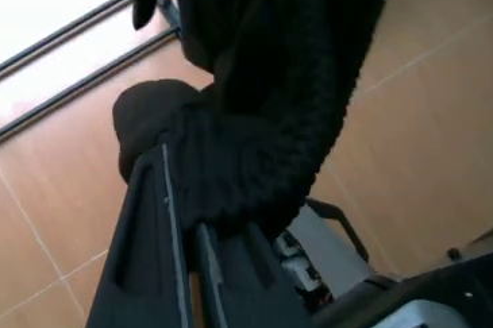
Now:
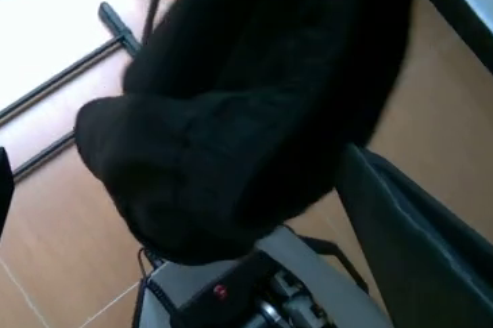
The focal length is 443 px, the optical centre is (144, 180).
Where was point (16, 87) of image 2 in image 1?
[40, 28]
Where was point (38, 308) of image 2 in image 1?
[45, 243]
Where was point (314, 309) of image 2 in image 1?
[309, 271]
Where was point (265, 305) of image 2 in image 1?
hidden
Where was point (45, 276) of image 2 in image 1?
[54, 214]
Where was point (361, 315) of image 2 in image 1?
[355, 281]
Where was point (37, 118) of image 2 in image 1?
[58, 60]
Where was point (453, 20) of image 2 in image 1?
out of view
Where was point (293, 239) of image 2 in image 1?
hidden
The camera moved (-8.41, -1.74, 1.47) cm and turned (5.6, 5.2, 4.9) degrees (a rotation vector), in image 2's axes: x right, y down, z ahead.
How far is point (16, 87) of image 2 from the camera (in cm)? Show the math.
Same point in image 1: (40, 28)
Lens distortion: small
Corrected for the turn = (40, 28) rotated by (-5.6, -5.2, -4.9) degrees = (-11, 83)
Shift in x = -11 - 16 = -27 px
Pixels from centre = -11 - 144 = -155 px
Depth = (focal length · move right - pixels from centre · move ahead) / shift = (443 · (-8.41) - (-155) · 1.47) / (-27) = (-3725.63 - (-227.85)) / (-27) = -3497.78 / (-27) = 129.5 cm
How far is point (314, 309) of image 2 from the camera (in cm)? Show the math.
Same point in image 1: (309, 271)
Lens distortion: small
Corrected for the turn = (309, 271) rotated by (-5.6, -5.2, -4.9) degrees = (277, 301)
Shift in x = 277 - 314 = -37 px
Pixels from centre = 277 - 144 = 133 px
Depth = (focal length · move right - pixels from centre · move ahead) / shift = (443 · (-8.41) - 133 · 1.47) / (-37) = (-3725.63 - 195.51) / (-37) = -3921.14 / (-37) = 106.0 cm
